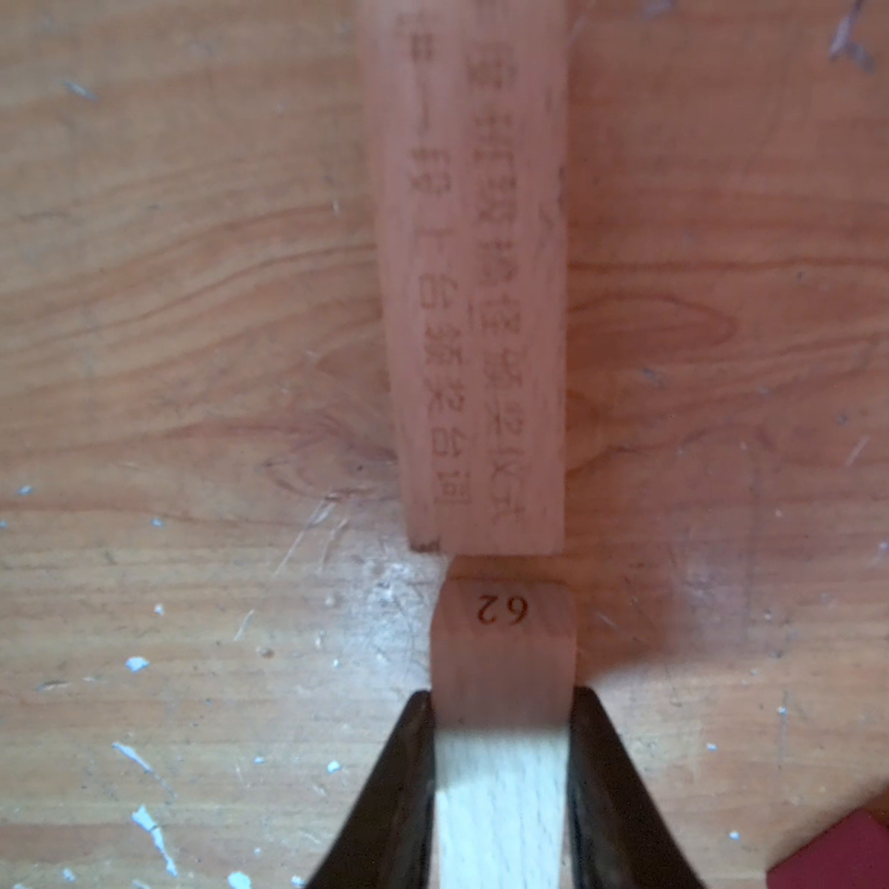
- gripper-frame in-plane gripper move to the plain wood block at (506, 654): 0cm to the left, then 2cm up.
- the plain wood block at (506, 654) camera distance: 8cm.
